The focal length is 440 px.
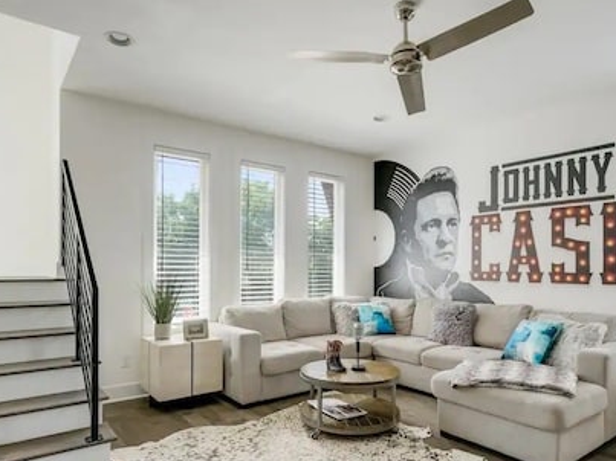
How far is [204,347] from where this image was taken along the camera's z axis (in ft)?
13.4

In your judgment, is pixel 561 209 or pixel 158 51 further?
pixel 561 209

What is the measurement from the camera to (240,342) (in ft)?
13.1

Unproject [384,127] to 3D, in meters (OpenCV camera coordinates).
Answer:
(0.90, -1.17, 5.15)

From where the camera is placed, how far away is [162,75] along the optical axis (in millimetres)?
3937

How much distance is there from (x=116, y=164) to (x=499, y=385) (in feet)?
12.9

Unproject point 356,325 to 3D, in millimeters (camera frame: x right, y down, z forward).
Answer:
(431, 836, 3737)

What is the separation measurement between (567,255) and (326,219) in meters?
2.99

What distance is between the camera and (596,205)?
13.1 ft

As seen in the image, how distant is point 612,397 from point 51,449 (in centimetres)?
378

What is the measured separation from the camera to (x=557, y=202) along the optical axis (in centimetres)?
427

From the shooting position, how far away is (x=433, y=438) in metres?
3.16

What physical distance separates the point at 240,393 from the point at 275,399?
39 cm

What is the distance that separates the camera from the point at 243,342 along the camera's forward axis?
3.98 metres

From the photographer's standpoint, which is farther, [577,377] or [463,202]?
[463,202]

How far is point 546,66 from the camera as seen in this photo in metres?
3.53

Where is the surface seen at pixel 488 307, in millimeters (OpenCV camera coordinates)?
(1895, 817, 4451)

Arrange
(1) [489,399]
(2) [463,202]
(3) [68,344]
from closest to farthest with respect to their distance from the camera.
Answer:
(1) [489,399], (3) [68,344], (2) [463,202]

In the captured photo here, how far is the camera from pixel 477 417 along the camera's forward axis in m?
2.97

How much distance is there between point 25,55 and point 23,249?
211cm

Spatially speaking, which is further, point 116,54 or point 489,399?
point 116,54

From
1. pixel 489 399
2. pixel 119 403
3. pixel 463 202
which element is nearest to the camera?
pixel 489 399

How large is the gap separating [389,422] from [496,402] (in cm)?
84
